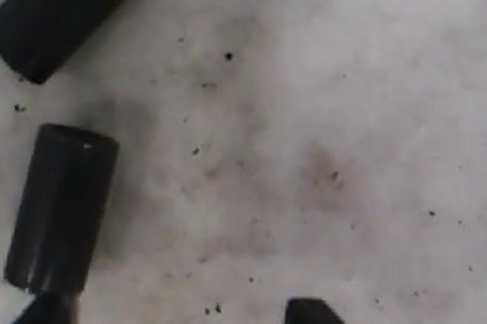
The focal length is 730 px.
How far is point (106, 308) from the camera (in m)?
0.167
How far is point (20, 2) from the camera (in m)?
0.148
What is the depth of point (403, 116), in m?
0.154
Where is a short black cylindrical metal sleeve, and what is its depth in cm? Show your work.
Location: (64, 199)
Edge pixels: (20, 202), (100, 221)
Size in the image = √((100 - 20)² + (221 - 202)²) = 82 px
Actual size ≈ 1.7 cm
Distance from the camera = focal length × actual size / size in the image = 730 × 1.7 / 82 = 15.1 cm
